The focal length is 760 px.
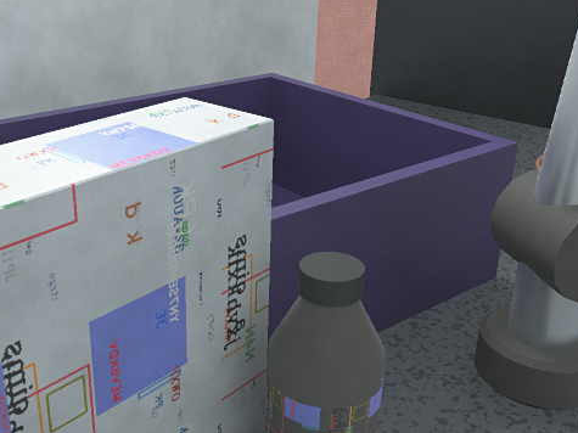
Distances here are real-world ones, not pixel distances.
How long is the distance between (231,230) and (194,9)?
0.759 m

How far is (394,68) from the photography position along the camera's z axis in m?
1.191

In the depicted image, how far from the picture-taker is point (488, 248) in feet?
2.086

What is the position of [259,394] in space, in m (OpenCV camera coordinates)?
(-0.016, 0.095, 0.402)

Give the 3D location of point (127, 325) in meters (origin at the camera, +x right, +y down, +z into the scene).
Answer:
(-0.066, 0.045, 0.306)

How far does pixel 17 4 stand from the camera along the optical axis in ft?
2.684

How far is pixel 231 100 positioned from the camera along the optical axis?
0.774 metres

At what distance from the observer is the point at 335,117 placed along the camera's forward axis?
2.427 feet

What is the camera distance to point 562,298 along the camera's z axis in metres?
0.478

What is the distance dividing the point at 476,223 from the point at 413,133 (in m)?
0.107

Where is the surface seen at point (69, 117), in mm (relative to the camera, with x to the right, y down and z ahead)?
(-193, -88, 658)

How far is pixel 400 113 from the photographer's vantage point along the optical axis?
0.680m

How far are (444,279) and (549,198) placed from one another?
158 mm

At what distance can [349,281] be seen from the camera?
33.8 cm

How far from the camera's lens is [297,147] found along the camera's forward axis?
31.22 inches
